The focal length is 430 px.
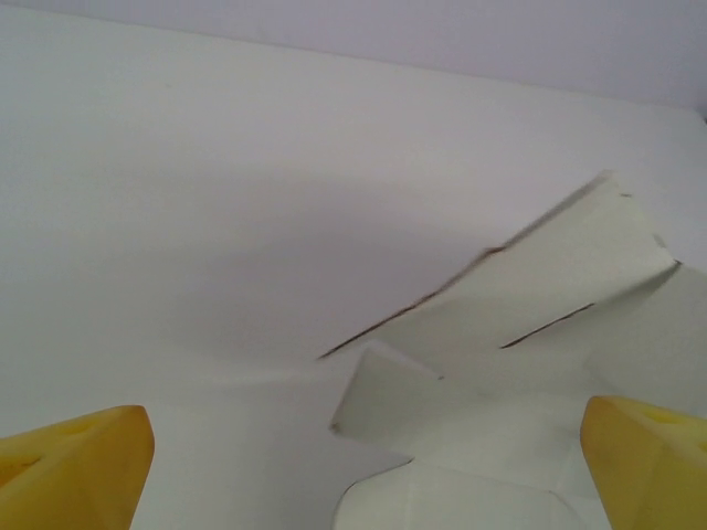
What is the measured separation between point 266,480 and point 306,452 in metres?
0.028

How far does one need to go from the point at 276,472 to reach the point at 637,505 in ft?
0.716

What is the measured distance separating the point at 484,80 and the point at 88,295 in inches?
20.57

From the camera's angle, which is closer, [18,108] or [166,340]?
[166,340]

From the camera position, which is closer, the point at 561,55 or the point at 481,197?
the point at 481,197

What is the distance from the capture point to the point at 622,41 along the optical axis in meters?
0.555

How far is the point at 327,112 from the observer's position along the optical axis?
0.440m

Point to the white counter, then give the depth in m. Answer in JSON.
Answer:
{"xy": [165, 189], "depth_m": 0.336}

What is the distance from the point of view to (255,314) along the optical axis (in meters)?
0.303

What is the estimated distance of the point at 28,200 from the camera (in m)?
0.298

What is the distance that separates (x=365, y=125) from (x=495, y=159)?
0.153 m

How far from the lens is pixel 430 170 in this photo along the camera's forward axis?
439mm

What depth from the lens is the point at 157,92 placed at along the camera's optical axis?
387mm

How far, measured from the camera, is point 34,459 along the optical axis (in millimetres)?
71

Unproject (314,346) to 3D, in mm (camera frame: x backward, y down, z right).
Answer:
(-304, 57, -25)

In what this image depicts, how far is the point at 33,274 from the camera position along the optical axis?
273mm

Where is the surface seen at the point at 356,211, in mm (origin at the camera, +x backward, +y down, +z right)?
(-381, -47, 5)
